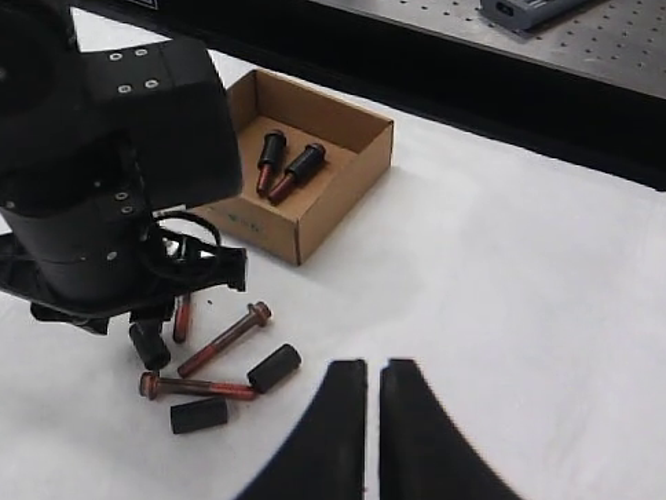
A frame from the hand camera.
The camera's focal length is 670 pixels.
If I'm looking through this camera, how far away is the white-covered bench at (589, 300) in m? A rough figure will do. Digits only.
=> 0.50
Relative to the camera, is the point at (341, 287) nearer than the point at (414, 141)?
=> yes
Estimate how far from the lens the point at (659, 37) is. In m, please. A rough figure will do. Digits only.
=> 0.64
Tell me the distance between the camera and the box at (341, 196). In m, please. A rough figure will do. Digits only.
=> 0.54
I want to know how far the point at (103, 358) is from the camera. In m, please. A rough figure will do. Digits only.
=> 0.47
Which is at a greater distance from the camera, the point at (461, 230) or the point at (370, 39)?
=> point at (370, 39)
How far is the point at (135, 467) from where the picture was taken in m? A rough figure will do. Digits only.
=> 0.42
